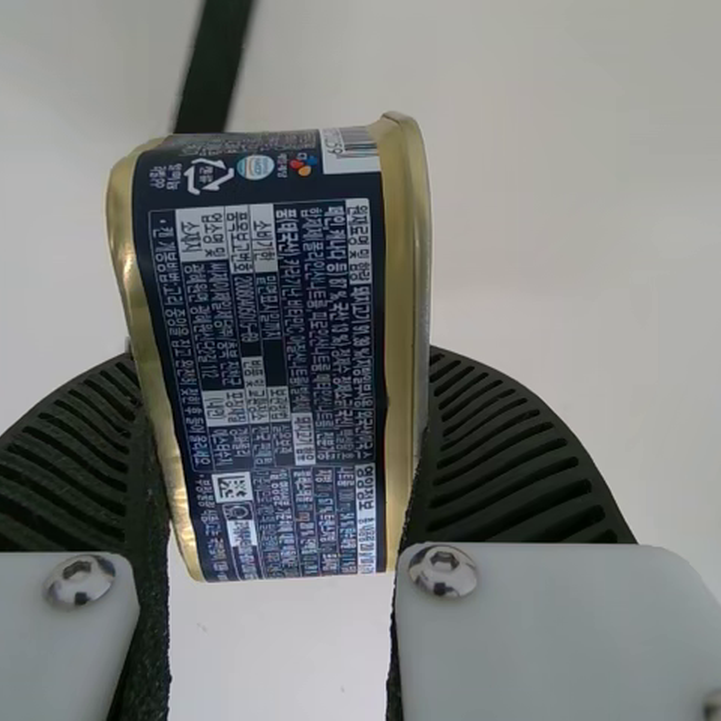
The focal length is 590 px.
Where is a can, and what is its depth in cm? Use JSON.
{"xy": [272, 251], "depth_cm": 8.8}
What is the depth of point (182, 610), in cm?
27.1
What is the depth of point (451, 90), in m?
0.228
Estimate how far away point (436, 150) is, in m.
0.232
